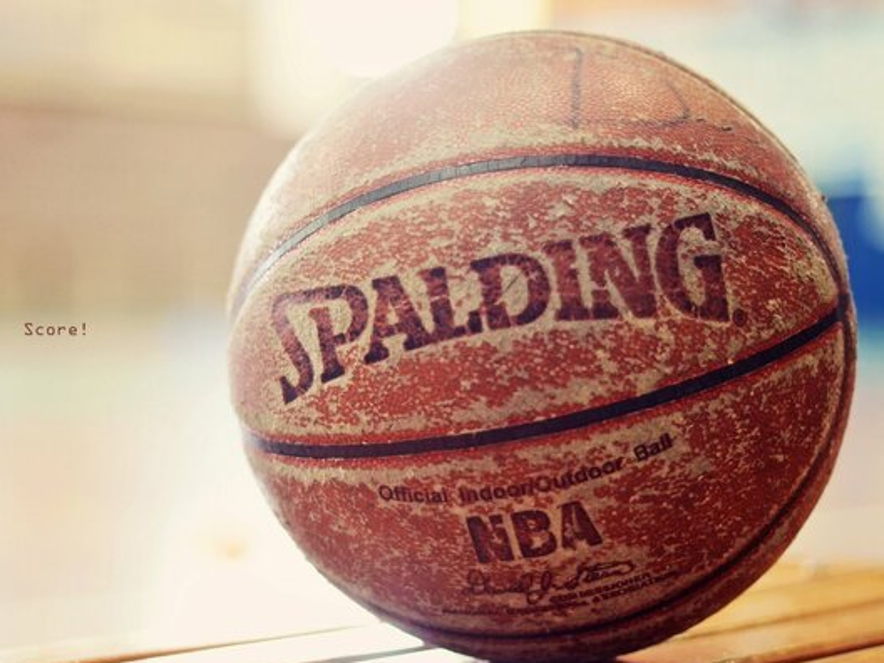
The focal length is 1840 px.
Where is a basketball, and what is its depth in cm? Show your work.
Location: (541, 349)
Opposite edges: (406, 67), (677, 630)
Span in pixels = √((677 - 406)² + (630 - 67)²) = 625 px
Physical span ≈ 23.8 cm
Depth = focal length · physical span / span in pixels = 1840 · 23.8 / 625 = 70.1 cm
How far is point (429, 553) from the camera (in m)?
0.709
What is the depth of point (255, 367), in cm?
74.6
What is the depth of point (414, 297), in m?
0.689
